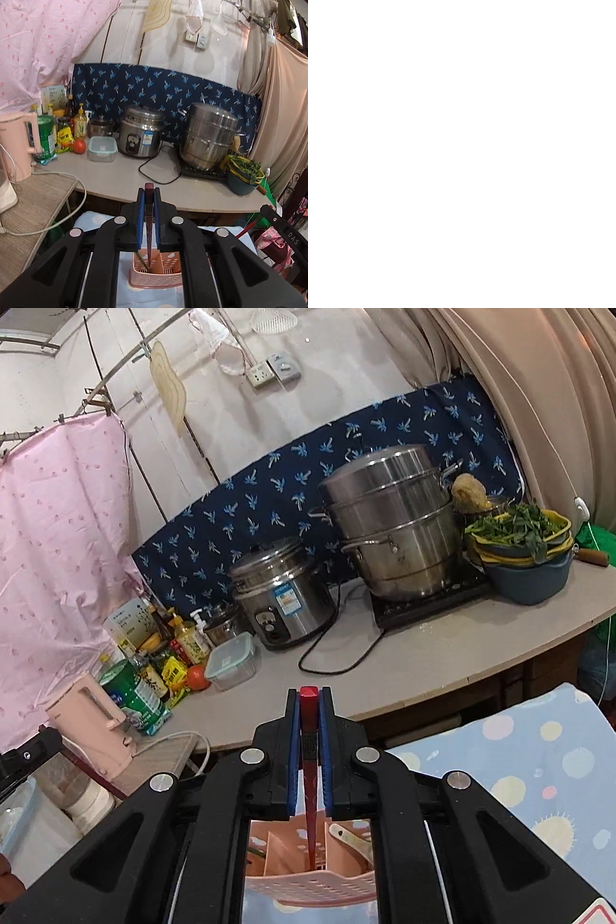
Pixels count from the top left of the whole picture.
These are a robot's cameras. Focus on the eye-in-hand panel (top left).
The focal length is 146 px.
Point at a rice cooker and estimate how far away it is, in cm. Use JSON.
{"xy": [141, 133], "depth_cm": 70.9}
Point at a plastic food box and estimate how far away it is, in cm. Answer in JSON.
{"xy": [102, 148], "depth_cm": 67.6}
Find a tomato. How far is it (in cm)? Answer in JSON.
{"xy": [79, 146], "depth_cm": 68.7}
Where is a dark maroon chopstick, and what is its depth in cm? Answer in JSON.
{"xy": [148, 220], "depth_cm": 12.0}
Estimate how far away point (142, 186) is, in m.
0.593
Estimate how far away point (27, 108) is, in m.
0.534
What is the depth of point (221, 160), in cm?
71.1
